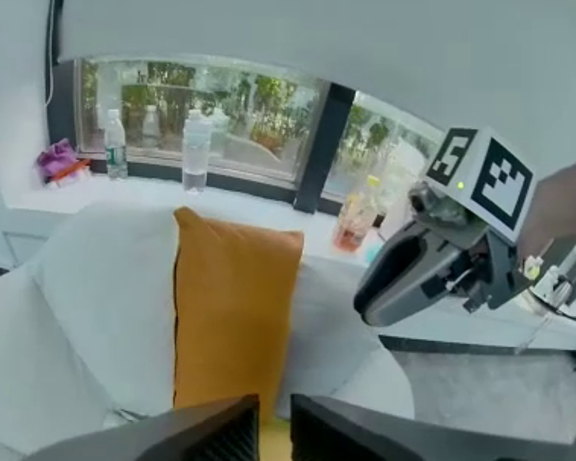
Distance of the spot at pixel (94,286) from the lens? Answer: About 11.0 inches
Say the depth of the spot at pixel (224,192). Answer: About 30.4 inches
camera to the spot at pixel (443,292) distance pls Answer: About 7.2 inches
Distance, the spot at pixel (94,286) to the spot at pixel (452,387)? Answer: About 50.7 inches
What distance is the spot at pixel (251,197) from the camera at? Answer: About 31.3 inches
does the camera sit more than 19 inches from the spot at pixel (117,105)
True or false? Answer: True
